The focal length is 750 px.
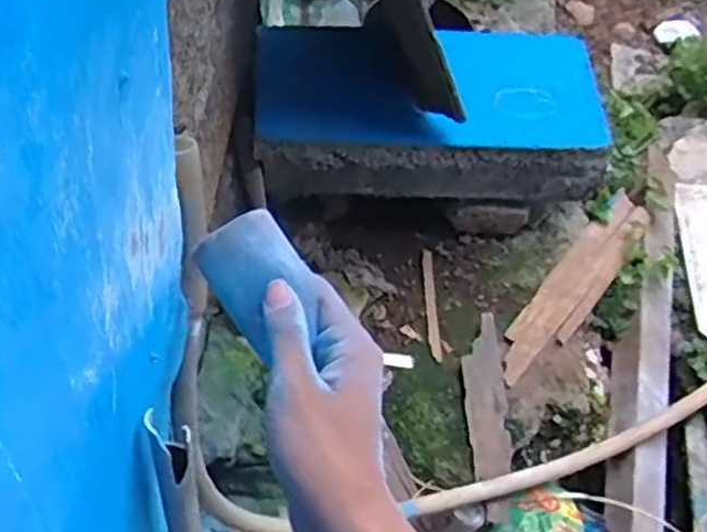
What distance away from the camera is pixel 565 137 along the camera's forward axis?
33.61 inches

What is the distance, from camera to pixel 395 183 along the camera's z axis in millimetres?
877

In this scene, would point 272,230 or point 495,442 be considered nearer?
point 272,230

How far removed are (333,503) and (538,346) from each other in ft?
1.928

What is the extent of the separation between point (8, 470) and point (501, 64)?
0.807 metres

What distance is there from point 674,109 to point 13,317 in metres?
1.249

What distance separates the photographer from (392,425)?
2.693 feet

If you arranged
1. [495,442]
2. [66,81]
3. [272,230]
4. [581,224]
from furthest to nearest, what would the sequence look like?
[581,224] > [495,442] > [272,230] > [66,81]

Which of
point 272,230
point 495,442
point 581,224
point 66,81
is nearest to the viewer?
point 66,81

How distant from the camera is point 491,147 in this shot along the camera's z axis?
842mm

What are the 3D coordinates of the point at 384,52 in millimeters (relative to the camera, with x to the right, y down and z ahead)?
(28, -242, 903)

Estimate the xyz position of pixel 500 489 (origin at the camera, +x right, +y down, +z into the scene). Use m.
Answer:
(0.144, 0.231, 0.785)

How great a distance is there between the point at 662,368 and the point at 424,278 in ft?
0.972

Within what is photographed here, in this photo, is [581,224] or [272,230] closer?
[272,230]

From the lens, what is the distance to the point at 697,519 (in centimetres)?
84.6

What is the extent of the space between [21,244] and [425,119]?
0.706 m

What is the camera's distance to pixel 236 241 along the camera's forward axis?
394 millimetres

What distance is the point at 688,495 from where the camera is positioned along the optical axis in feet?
2.847

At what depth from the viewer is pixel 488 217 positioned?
0.931 metres

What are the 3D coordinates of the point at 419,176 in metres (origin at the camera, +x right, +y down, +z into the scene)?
(0.067, -0.097, 0.869)

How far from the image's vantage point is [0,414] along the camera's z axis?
0.172 meters

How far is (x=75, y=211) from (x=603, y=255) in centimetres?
82.8
